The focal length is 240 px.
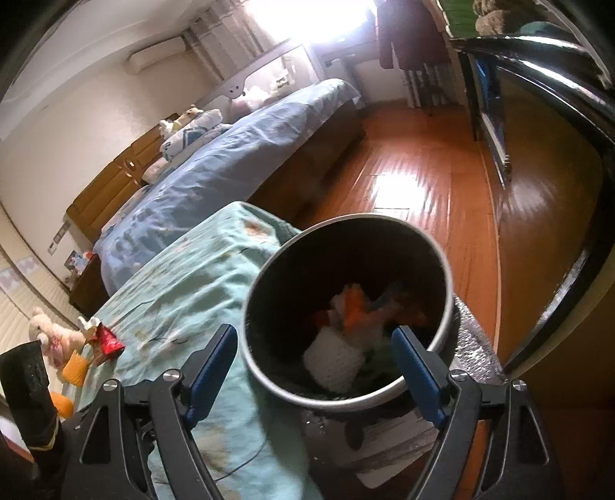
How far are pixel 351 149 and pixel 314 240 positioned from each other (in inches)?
58.15

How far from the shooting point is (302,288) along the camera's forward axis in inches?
11.55

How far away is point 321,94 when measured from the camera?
1.122m

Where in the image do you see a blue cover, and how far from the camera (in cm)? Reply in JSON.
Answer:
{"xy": [231, 154], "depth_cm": 75.2}

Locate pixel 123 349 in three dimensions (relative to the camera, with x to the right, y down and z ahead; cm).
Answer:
(-30.5, 13.8, 27.6)

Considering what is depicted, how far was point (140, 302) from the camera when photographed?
342 mm

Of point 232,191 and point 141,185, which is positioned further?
point 141,185

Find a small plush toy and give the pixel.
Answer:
[54, 335]

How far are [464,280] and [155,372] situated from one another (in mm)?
760

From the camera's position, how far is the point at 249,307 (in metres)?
0.239

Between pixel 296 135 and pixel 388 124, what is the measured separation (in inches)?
42.59

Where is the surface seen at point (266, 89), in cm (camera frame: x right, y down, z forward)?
(-41.1, -160.2, 172.1)

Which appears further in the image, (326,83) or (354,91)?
(354,91)

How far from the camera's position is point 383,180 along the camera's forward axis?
1.117 metres

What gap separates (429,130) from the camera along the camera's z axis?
4.273 feet

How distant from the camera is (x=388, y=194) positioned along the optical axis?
1030 mm

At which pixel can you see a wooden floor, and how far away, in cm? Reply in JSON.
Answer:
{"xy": [423, 173], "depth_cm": 102.1}

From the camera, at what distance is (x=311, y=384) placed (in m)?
0.224

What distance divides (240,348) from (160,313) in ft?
0.568

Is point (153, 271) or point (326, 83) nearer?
point (153, 271)
